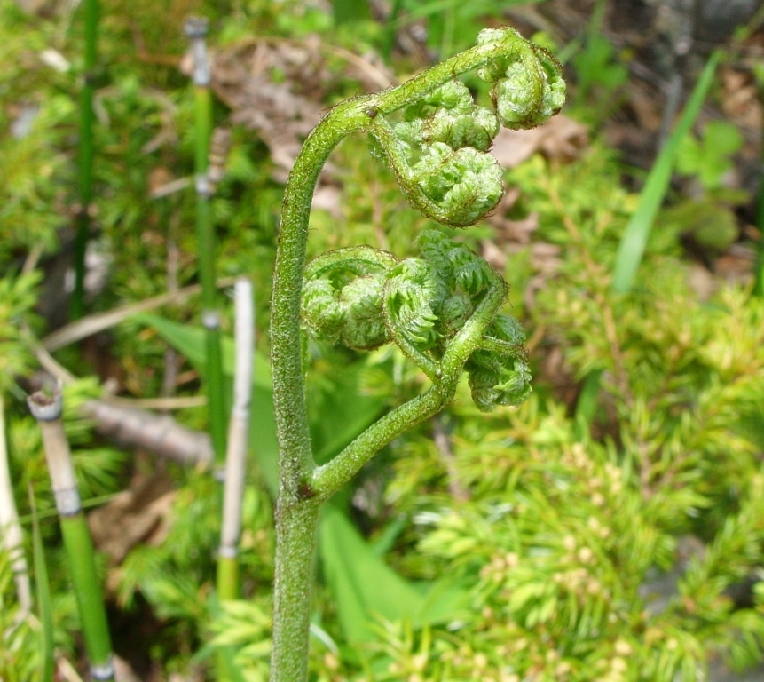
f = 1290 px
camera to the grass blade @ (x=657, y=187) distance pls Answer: 18.5 inches.
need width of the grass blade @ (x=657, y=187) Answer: 0.3 inches.
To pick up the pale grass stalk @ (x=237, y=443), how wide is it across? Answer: 0.2 inches.
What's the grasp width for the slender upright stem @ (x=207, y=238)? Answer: 0.2 inches.
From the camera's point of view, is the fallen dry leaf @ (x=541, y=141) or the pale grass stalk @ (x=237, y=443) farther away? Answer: The fallen dry leaf.
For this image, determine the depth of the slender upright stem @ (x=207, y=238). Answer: 17.3 inches.
